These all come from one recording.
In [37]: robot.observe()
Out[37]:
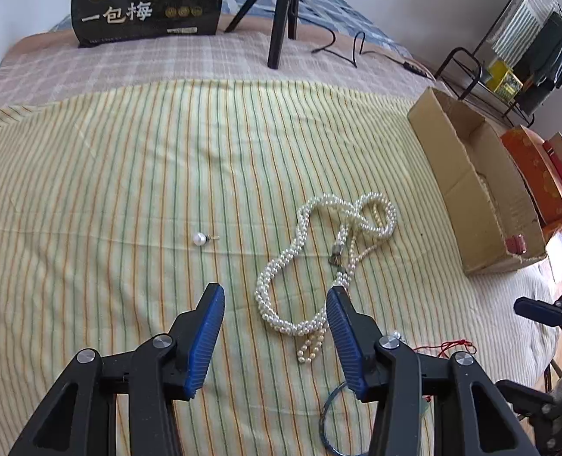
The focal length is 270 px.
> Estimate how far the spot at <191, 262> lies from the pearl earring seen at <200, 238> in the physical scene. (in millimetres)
17 millimeters
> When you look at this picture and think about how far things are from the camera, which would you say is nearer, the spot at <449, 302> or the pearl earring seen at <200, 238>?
The pearl earring seen at <200, 238>
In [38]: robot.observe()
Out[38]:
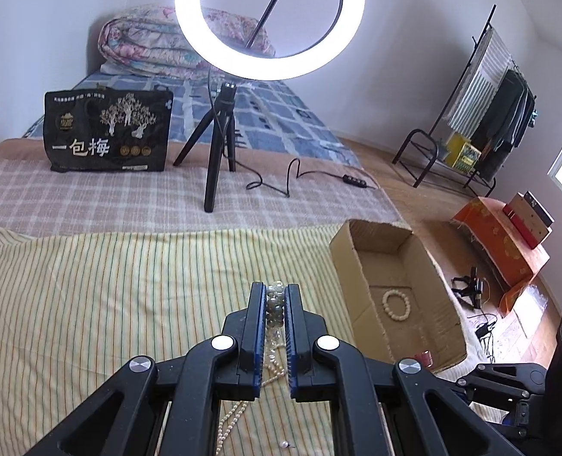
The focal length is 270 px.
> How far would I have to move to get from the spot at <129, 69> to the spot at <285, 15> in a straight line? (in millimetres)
948 millimeters
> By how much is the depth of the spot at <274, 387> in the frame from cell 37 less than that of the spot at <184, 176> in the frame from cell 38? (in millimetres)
301 millimeters
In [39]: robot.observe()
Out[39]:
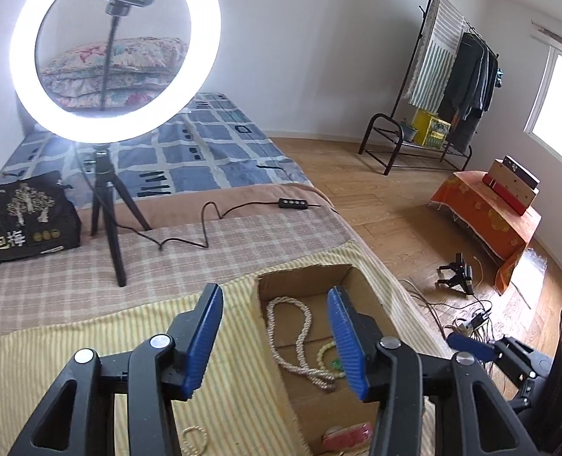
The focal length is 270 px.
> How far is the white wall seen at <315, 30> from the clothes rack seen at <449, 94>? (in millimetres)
1186 millimeters
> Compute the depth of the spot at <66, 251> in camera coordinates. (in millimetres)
352 millimeters
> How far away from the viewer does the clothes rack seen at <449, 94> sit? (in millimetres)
1623 millimeters
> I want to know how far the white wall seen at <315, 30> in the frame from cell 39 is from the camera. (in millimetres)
1333 millimeters
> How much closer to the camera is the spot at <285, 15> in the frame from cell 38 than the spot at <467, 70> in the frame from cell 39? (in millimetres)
255 millimeters
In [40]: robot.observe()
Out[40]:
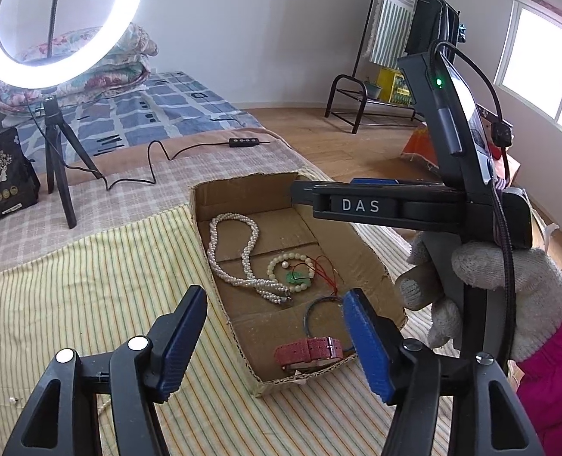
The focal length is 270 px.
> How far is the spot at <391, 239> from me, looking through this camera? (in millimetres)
409 millimeters
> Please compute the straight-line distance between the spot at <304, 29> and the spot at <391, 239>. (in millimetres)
1798 millimeters
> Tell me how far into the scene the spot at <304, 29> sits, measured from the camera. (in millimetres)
1496 millimeters
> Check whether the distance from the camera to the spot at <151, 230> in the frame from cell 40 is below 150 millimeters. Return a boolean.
False
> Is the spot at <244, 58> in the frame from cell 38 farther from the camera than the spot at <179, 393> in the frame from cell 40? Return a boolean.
True
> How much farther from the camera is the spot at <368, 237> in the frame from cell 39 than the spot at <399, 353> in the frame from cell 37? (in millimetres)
1076 millimeters
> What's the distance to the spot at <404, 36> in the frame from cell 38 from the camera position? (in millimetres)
1361 millimeters
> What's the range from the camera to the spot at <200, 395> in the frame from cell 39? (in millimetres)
261 millimeters
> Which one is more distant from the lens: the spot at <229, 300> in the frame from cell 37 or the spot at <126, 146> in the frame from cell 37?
The spot at <126, 146> in the frame from cell 37
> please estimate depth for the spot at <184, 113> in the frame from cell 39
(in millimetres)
997 millimeters
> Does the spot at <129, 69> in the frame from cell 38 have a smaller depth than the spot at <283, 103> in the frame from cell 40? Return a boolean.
True
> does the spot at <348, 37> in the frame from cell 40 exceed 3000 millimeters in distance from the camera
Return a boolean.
False
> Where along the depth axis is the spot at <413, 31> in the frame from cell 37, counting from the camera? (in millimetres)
1349 millimeters
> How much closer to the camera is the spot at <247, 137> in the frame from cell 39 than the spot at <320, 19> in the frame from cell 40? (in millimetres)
564 millimeters
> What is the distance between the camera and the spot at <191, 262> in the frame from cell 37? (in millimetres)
167 millimeters
